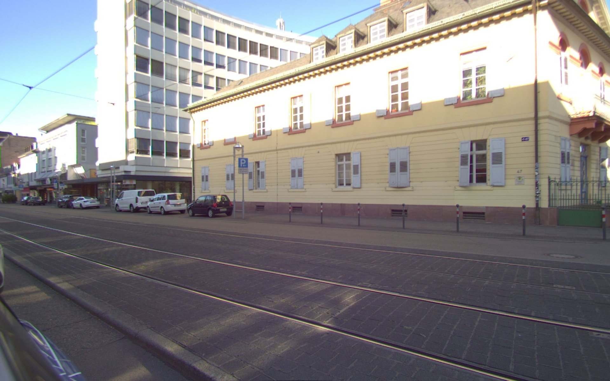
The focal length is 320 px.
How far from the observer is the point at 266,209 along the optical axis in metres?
22.8

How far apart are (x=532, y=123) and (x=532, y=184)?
97.3 inches

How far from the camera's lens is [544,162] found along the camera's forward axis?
12.7 metres

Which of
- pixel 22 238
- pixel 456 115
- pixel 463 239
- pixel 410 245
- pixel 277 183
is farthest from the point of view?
pixel 277 183

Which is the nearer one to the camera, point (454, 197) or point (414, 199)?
point (454, 197)

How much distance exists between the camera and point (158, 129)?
3945 centimetres

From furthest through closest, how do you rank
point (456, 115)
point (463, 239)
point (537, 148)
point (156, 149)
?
point (156, 149), point (456, 115), point (537, 148), point (463, 239)

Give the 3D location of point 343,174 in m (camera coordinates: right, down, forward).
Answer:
(2.66, -0.90, 19.42)

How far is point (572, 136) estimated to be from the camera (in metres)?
14.2

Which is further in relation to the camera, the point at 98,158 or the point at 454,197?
the point at 98,158

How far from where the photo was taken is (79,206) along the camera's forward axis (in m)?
36.5

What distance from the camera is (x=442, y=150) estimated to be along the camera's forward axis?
49.8 ft

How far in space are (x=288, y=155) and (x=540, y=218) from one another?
46.0ft

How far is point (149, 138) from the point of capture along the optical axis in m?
38.5

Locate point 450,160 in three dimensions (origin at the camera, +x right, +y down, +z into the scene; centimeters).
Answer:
(709, -133, 1500)

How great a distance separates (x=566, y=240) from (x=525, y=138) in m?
5.26

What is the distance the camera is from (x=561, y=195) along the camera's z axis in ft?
42.9

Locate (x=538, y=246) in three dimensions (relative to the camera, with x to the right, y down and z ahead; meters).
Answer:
(6.29, 1.47, 8.36)

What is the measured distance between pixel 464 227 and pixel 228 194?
705 inches

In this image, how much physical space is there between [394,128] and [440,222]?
526 centimetres

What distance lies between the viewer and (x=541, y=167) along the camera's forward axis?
12.8 meters

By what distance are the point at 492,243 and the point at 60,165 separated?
66838 millimetres

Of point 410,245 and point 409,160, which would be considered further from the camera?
point 409,160
